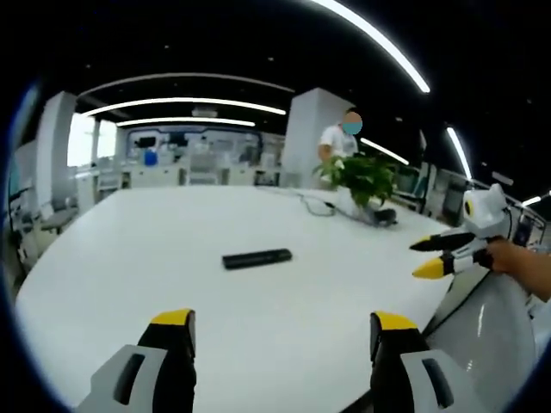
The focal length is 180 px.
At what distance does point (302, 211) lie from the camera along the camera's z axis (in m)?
0.79

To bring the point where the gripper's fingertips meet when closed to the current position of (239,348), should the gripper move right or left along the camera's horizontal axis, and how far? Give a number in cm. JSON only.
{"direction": "left", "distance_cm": 5.2}

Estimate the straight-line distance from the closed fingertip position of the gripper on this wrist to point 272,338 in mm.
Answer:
126

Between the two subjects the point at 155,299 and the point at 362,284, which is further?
the point at 362,284

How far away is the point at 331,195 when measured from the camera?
1.30 meters

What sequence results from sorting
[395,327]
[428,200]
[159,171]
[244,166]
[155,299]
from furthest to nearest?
[244,166] > [159,171] > [428,200] > [155,299] > [395,327]

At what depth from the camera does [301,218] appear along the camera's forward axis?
69.7 centimetres

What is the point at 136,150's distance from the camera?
120.46 inches

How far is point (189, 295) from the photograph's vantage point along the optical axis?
0.792 ft

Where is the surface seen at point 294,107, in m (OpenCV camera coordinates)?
(0.200, -2.542, 3.507)

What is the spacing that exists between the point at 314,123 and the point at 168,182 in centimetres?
268.8

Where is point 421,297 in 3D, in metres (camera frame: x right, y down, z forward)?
(0.298, 0.165, 0.291)

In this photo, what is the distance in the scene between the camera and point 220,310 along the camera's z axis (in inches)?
9.06

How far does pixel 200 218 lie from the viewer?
1.806 ft

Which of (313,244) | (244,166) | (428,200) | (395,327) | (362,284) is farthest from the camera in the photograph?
(244,166)

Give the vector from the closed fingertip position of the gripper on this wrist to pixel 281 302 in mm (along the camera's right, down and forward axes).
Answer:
(-4, 77, 144)

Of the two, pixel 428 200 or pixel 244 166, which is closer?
pixel 428 200

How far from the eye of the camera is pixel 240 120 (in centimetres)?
418.9

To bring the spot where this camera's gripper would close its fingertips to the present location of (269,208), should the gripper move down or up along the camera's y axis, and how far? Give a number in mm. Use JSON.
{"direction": "up", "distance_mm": 104}

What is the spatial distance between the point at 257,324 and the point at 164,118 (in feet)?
16.95

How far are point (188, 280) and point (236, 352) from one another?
15.7 centimetres

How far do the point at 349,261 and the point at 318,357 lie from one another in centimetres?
27.7

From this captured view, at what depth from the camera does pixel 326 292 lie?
305 mm

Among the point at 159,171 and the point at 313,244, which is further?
the point at 159,171

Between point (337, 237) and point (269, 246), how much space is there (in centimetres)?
23.6

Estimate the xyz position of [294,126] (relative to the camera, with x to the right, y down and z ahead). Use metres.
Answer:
(0.193, -2.042, 3.553)

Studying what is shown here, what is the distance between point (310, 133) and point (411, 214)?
2.54 m
